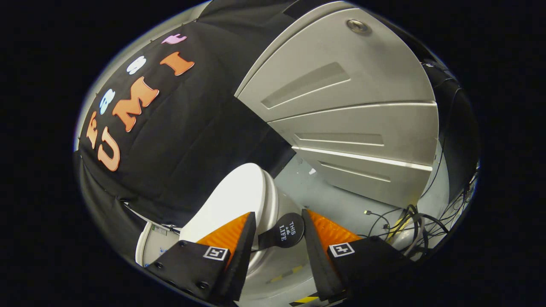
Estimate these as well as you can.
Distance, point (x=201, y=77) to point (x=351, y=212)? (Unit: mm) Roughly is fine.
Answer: Somewhere around 1151 millimeters.
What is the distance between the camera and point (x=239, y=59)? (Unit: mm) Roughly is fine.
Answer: Point (x=239, y=59) sits about 717 millimeters away.
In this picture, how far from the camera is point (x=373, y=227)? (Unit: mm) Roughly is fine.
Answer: Depth: 312 millimeters.
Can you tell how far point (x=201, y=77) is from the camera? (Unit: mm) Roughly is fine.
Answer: Looks like 661 millimeters.
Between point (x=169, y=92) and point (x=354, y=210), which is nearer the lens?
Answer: Point (x=354, y=210), it seems.
